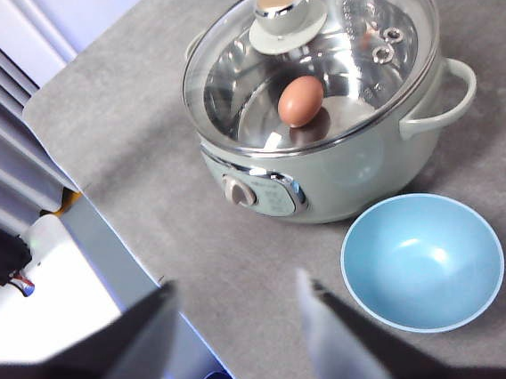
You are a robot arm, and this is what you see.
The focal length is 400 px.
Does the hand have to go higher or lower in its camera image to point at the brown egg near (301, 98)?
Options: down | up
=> up
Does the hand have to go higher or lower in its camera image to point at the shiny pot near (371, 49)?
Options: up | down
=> up
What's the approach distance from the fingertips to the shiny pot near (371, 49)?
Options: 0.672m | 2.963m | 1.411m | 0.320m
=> 0.320m
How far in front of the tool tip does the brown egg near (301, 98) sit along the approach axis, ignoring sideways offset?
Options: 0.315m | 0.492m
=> 0.315m
